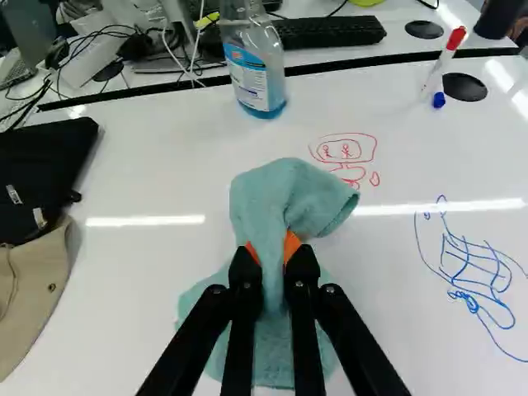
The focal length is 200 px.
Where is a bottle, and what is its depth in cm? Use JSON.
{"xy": [253, 53], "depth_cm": 29.2}
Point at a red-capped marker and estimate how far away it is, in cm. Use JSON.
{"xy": [457, 36], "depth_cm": 27.4}
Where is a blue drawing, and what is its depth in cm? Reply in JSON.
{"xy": [479, 271], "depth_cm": 23.7}
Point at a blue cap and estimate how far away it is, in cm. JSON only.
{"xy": [439, 99], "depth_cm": 34.8}
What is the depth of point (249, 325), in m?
0.103
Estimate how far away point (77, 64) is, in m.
0.481
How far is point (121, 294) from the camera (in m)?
0.269
